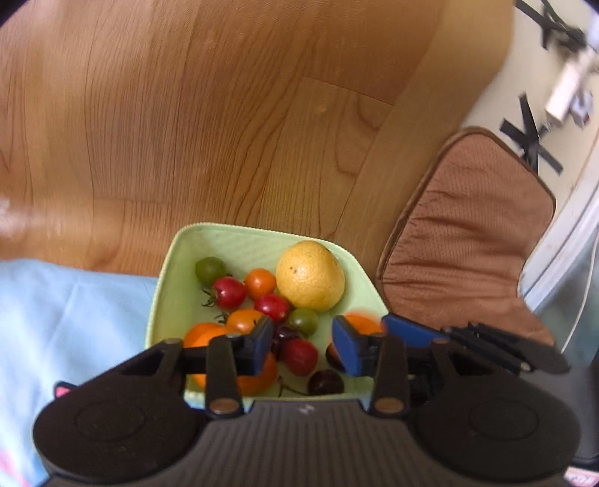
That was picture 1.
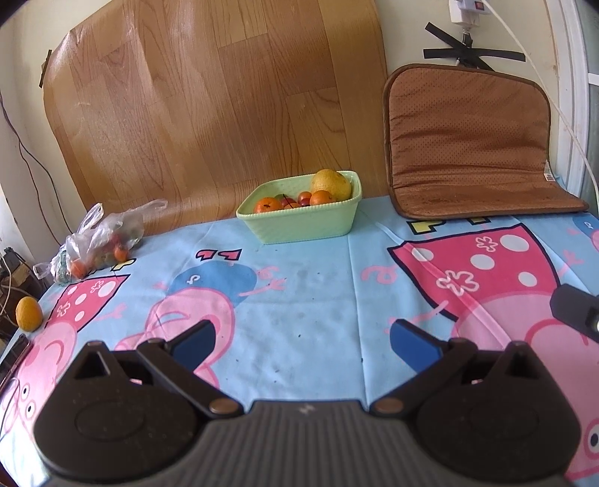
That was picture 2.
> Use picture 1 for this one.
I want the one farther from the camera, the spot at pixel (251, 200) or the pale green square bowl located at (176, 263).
The spot at pixel (251, 200)
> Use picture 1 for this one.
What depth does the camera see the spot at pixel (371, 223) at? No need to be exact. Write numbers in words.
Three hundred fifteen millimetres
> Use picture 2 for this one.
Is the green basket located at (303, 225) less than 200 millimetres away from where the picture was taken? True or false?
False
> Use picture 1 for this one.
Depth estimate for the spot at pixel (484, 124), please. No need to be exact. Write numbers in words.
Two hundred forty-nine millimetres
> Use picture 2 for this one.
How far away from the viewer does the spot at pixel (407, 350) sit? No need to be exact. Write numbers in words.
One hundred eighteen millimetres
